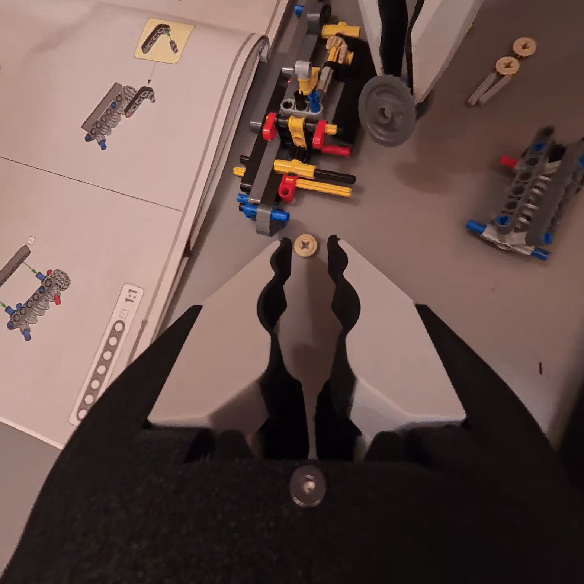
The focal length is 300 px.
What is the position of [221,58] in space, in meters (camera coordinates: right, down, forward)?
(-0.041, -0.137, 0.172)

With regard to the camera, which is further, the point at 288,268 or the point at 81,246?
the point at 81,246

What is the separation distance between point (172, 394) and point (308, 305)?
0.329 ft

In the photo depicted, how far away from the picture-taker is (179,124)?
177mm

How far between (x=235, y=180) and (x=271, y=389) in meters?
0.146

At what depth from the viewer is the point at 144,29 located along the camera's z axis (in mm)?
189

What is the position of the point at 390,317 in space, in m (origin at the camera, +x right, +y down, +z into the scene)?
(0.030, 0.007, 0.090)

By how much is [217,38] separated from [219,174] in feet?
0.262

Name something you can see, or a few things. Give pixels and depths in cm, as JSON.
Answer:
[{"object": "open instruction booklet", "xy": [72, 152], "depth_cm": 19.2}]

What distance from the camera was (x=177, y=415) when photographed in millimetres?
67

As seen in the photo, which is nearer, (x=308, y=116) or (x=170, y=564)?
(x=170, y=564)

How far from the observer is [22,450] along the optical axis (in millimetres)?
177

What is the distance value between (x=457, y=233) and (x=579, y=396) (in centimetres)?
9.7

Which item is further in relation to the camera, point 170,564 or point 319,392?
point 319,392

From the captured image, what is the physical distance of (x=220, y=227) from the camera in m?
0.179

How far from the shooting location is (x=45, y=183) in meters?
0.193

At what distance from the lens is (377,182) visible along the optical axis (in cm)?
16.7

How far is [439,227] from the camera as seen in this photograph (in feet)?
0.519
